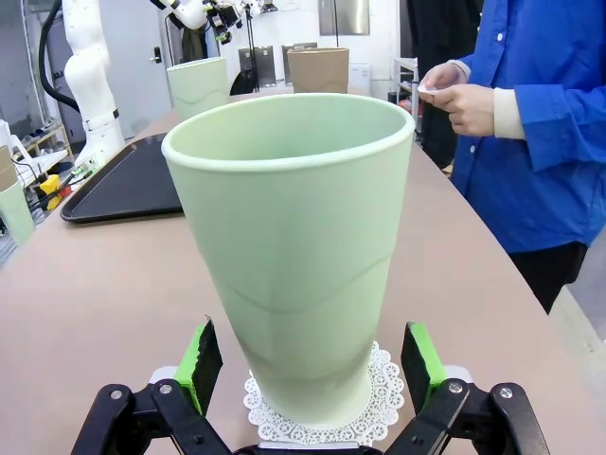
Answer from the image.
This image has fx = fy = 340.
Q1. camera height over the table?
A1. 7.6 inches.

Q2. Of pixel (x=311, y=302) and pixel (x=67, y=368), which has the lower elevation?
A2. Pixel (x=67, y=368).

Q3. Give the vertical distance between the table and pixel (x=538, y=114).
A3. 3.8 inches.

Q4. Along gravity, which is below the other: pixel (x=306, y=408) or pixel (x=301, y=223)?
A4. Pixel (x=306, y=408).

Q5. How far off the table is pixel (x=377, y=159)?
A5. 6.2 inches.

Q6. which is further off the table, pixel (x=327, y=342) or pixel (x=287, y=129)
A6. Pixel (x=287, y=129).

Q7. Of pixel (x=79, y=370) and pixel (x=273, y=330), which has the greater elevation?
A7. Pixel (x=273, y=330).

